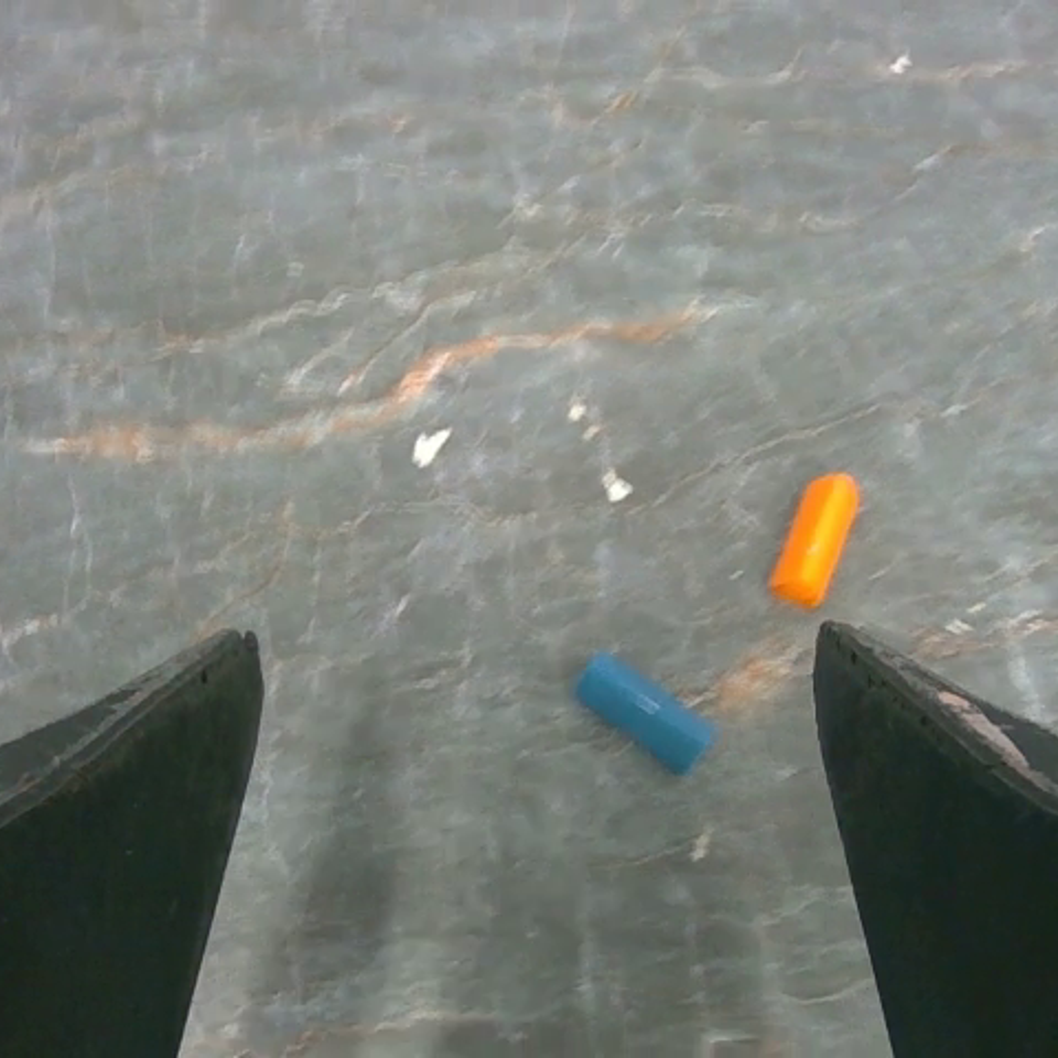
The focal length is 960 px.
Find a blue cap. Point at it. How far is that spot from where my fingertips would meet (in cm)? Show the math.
Where the fingertips would meet: pixel (535, 651), depth ~ 14.9 cm
Blue cap: pixel (620, 695), depth ~ 20.0 cm
Ahead = object depth - fingertip depth = 20.0 - 14.9 = 5.1 cm
Right of the fingertips ~ 1.7 cm
Down from the fingertips ~ 1.6 cm
Straight-line distance = sqrt(ahead**2 + right**2 + down**2) = sqrt(5.1**2 + 1.7**2 + 1.6**2) = 5.6 cm
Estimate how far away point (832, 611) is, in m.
0.219
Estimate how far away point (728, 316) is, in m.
0.258
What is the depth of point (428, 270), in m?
0.263
